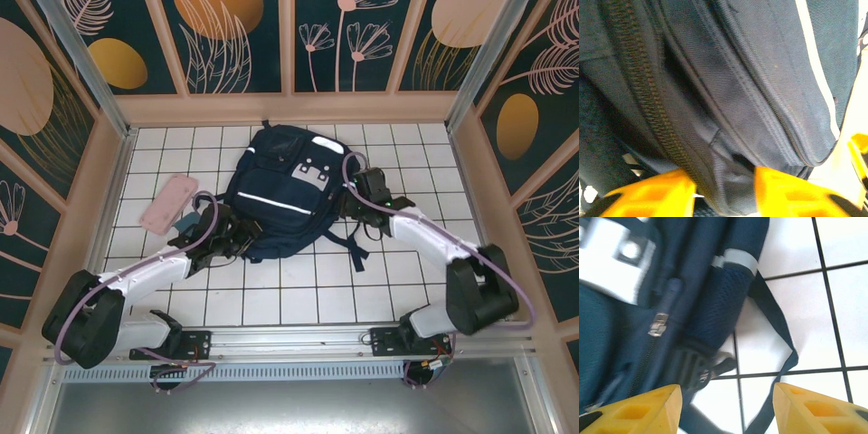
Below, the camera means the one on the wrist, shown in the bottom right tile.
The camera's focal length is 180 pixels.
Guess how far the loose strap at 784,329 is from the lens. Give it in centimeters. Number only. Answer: 17.9
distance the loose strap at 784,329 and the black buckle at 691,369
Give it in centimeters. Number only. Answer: 10.0
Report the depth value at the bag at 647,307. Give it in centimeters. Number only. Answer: 14.3
